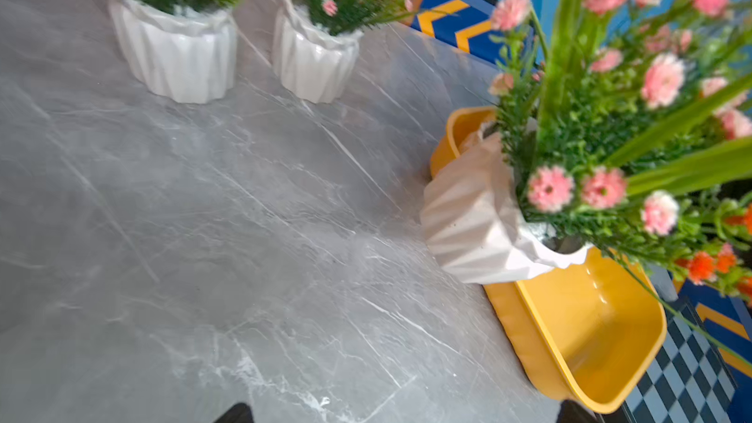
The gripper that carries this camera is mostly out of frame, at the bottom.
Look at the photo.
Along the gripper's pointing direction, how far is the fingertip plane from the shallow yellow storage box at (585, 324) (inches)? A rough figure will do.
11 inches
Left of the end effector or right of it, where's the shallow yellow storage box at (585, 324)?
right
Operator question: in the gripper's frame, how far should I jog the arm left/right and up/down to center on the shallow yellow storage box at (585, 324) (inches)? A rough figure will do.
right 10 inches and down 9 inches
